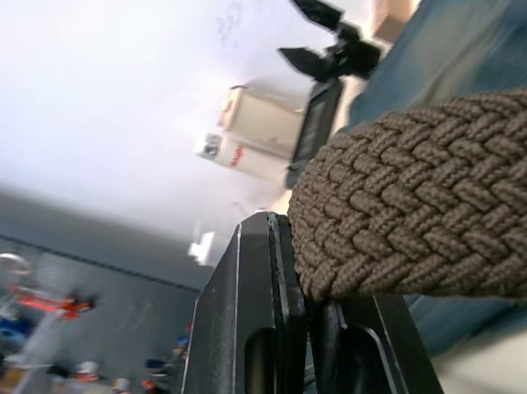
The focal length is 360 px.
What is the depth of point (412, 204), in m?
0.056
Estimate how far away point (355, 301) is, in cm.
6.2
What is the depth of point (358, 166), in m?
0.061
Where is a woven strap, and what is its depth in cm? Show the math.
Pixel: (417, 218)
Edges: (425, 106), (425, 294)
Apparent size = 294 - 106 = 188 px
Real size: about 3.1 cm
Depth = focal length * real size / apparent size = 360 * 3.1 / 188 = 5.9 cm
